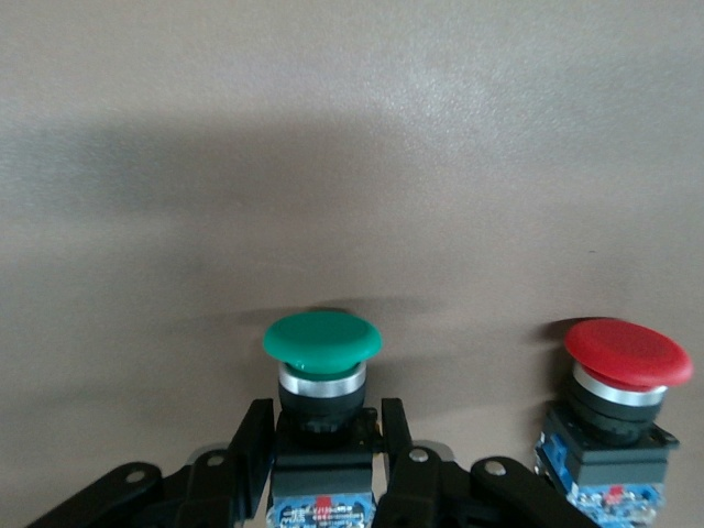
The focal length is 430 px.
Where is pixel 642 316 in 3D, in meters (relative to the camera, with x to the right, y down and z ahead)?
(0.110, 0.019, 0.162)

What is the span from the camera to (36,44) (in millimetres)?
125

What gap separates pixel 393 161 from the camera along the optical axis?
140 millimetres

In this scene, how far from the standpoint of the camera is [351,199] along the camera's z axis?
143 millimetres

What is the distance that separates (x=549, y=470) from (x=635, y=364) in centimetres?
5.5

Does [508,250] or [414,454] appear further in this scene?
[508,250]

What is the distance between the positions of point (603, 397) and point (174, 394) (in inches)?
6.10

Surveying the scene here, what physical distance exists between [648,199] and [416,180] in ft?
0.272

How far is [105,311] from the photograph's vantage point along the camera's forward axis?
0.151m

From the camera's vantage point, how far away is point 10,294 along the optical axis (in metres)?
0.147

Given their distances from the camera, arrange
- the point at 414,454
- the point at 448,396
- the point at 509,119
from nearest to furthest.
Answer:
the point at 414,454, the point at 509,119, the point at 448,396

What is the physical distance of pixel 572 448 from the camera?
152 millimetres

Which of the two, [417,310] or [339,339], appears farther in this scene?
[417,310]

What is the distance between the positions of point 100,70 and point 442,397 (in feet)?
0.534

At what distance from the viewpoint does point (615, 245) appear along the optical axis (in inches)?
6.00

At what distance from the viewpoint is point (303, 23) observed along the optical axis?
0.415 ft

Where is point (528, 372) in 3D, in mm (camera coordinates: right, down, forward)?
(68, 42, 167)

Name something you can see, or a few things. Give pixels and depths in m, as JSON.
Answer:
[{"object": "red-capped button", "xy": [627, 356], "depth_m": 0.144}, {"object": "green-capped button", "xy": [323, 340], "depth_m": 0.133}]
